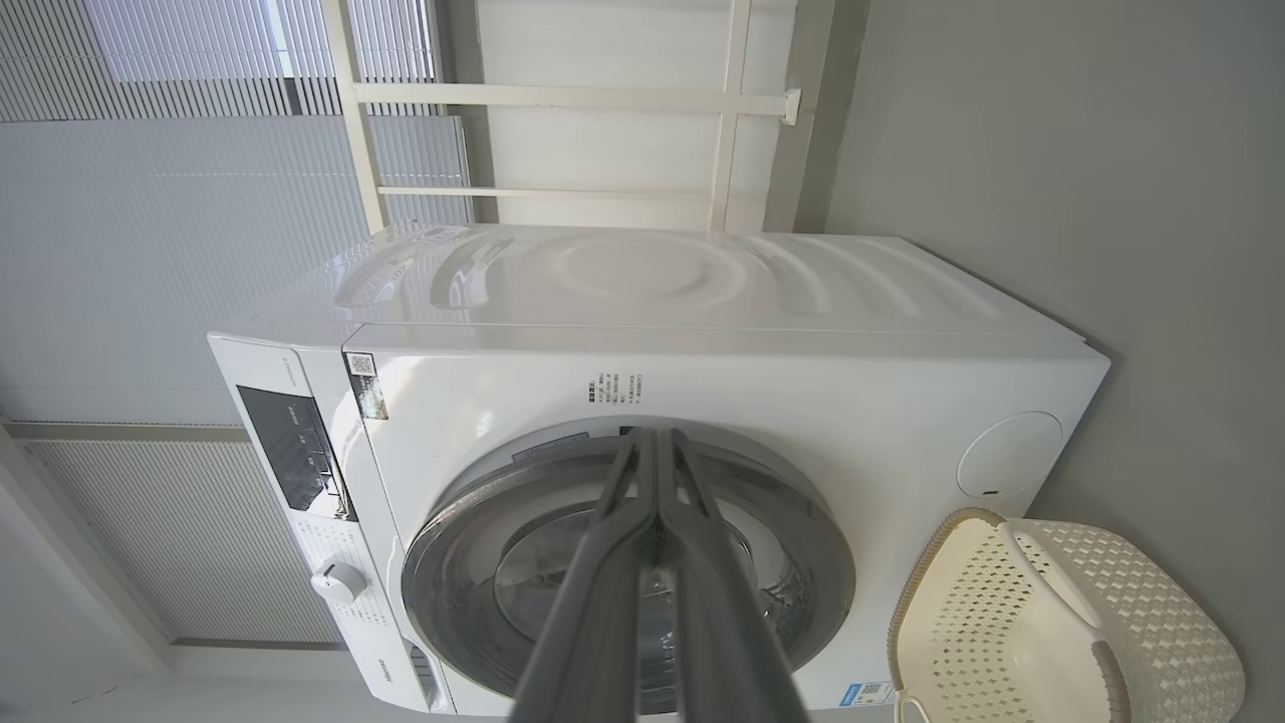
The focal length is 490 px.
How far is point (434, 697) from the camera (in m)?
0.637
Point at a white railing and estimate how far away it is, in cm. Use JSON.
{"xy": [725, 101], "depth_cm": 99.6}
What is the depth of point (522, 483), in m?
0.399
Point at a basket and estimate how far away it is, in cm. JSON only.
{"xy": [1050, 634], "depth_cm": 51.0}
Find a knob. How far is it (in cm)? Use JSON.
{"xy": [336, 578], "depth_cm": 51.5}
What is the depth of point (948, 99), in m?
0.654
